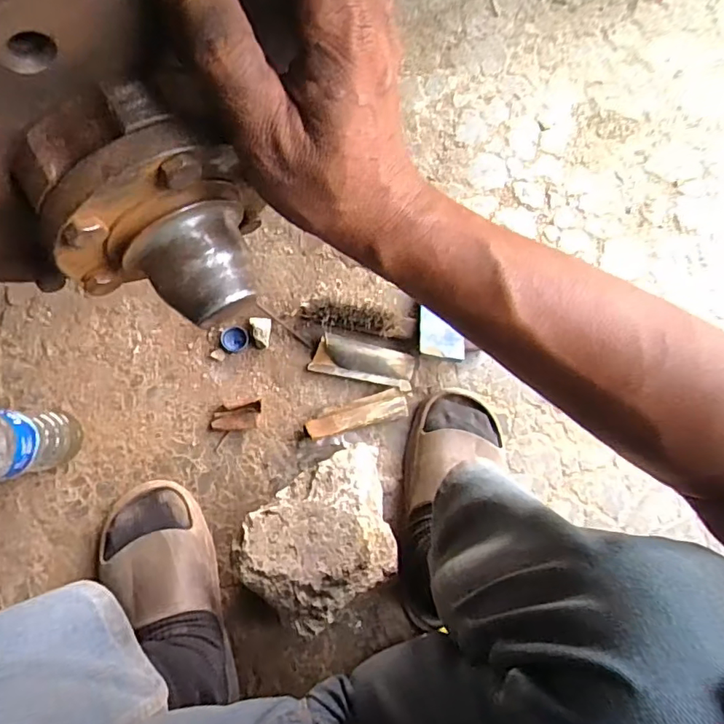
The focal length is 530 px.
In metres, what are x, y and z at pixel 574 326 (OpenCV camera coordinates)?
(0.097, -0.016, 0.240)

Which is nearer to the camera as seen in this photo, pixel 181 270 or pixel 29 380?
pixel 181 270

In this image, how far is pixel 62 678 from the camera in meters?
0.379

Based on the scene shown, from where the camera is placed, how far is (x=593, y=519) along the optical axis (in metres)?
0.677

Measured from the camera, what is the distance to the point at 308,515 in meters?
0.555

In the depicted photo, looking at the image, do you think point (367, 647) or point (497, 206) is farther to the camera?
point (497, 206)

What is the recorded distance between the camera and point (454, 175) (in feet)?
2.333

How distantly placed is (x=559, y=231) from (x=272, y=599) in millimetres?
581

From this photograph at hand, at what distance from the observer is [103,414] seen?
0.627m

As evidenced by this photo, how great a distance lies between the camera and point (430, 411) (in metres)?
0.651

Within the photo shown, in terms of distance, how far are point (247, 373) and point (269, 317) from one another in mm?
75

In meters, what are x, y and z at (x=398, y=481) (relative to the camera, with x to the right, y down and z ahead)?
(0.045, 0.147, 0.650)

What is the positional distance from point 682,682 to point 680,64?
2.737ft

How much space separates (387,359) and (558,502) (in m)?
0.285

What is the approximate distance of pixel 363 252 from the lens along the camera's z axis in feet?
0.790

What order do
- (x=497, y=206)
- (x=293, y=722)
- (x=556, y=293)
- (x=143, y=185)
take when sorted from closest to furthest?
(x=143, y=185)
(x=556, y=293)
(x=293, y=722)
(x=497, y=206)

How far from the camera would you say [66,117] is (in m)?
0.212

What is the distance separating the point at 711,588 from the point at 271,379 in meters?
0.519

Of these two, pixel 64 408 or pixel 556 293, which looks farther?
pixel 64 408

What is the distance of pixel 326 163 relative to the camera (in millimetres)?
201

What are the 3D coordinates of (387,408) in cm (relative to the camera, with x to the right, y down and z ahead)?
(3.1, 5.8, 65.6)

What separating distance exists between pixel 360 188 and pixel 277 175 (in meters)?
0.034

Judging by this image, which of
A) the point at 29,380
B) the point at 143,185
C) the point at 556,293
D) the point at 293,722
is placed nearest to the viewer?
the point at 143,185
